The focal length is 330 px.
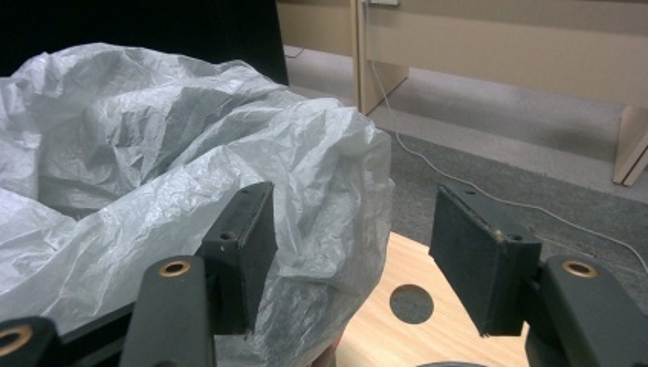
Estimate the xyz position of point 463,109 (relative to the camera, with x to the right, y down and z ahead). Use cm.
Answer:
(77.1, -41.0, 182.4)

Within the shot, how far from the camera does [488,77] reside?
136.7 centimetres

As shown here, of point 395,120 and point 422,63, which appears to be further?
point 395,120

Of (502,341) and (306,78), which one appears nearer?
(502,341)

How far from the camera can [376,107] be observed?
6.262ft

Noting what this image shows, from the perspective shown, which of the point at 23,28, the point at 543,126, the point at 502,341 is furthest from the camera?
the point at 543,126

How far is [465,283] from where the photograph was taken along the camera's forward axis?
0.277 feet

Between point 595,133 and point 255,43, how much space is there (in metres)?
1.64

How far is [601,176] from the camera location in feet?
4.47

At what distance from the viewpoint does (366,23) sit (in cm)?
153.2

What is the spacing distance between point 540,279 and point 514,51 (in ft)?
4.80

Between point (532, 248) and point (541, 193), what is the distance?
1503 millimetres

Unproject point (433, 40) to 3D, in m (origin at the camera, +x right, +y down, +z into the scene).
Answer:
(0.466, -0.609, 1.407)

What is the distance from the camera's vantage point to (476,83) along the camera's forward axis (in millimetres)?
2016

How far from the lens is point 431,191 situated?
138.4 centimetres

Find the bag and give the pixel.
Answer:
(153,153)

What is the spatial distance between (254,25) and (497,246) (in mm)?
1518

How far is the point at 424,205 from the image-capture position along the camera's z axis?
133.1cm
